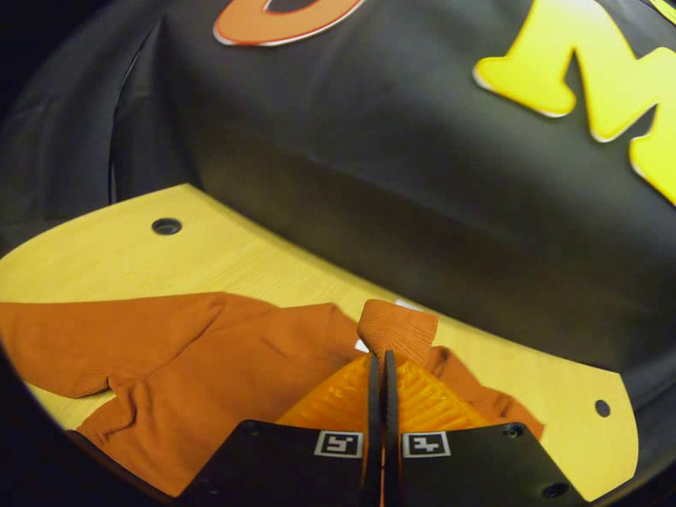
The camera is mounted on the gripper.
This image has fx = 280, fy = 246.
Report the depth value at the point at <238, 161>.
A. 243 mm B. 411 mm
B.
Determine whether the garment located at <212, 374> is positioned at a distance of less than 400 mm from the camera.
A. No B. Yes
B.
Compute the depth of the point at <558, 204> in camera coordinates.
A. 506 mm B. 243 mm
B.
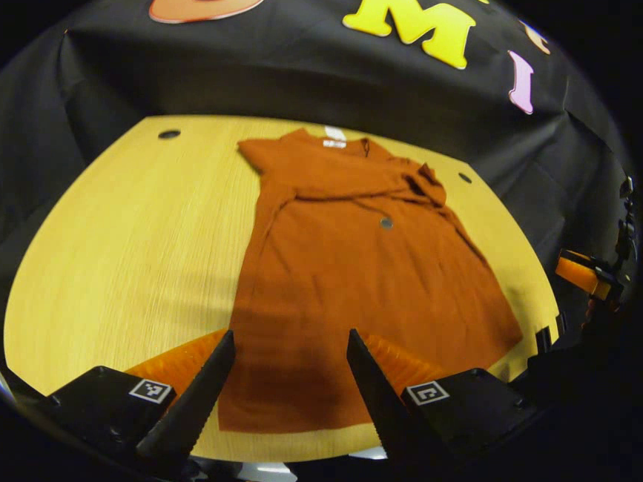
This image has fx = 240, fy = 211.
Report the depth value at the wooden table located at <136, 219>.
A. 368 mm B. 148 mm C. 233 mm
C.
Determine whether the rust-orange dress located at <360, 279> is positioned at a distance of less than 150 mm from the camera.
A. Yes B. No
B.
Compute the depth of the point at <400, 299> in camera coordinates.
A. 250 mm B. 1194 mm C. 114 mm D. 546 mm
A.
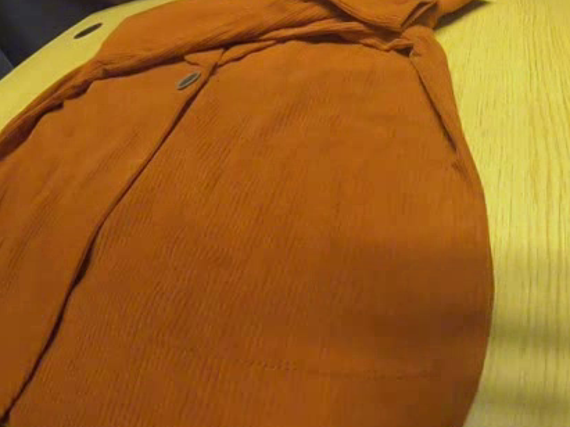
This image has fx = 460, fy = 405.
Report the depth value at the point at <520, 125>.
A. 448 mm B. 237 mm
B.
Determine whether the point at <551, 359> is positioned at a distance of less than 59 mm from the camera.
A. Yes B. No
B.
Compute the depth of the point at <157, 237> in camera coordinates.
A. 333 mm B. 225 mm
B.
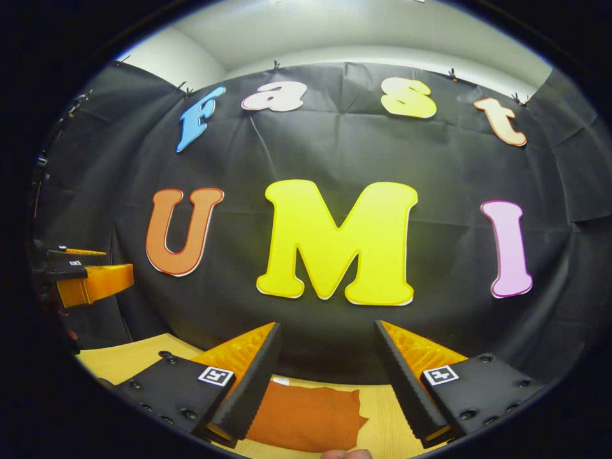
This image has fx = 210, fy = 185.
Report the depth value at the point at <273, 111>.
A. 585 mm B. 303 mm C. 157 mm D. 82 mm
A.
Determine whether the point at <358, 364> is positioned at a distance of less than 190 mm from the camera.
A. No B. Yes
A.
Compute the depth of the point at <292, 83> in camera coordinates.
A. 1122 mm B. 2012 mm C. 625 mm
C.
